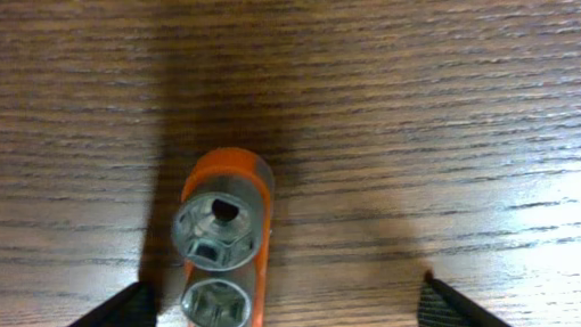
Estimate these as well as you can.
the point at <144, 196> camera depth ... 8.5 cm.
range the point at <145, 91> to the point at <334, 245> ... 5.5 cm.
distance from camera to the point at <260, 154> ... 8.1 cm.
